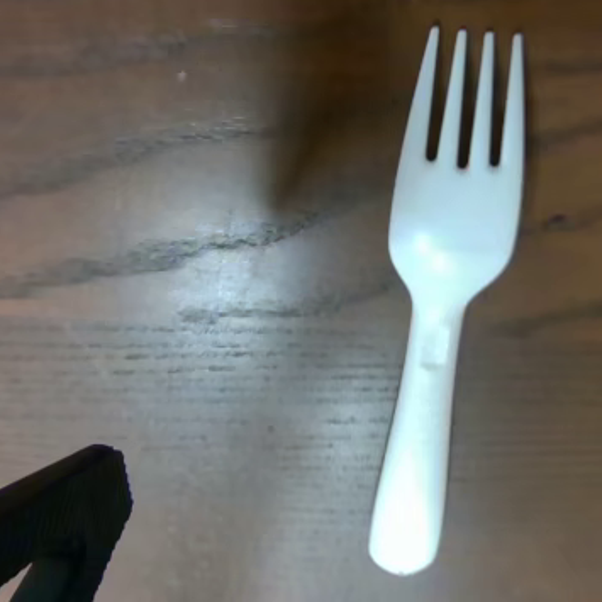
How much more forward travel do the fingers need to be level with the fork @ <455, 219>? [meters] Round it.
0.04 meters.

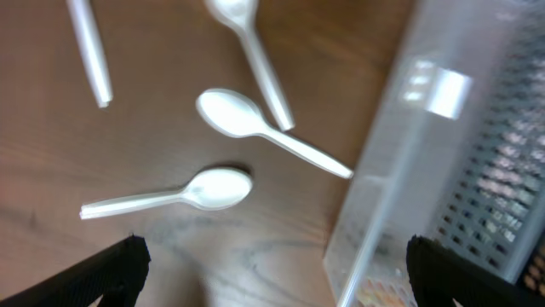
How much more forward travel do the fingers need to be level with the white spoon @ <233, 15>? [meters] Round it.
0.21 meters.

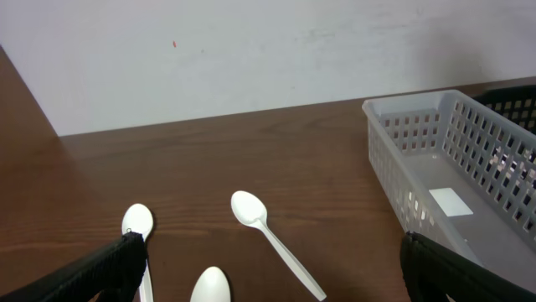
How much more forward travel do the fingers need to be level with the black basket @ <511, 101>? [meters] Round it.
0.27 meters.

